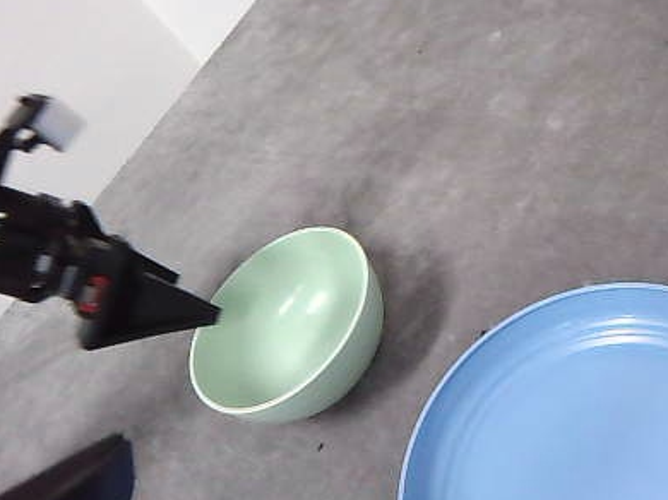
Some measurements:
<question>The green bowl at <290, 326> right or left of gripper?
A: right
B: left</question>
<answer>B</answer>
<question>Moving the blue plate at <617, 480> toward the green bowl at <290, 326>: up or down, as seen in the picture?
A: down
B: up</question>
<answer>B</answer>
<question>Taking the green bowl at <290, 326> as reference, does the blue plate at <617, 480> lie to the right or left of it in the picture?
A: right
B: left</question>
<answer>A</answer>
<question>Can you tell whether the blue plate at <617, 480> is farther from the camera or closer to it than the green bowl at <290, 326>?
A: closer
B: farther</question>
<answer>A</answer>
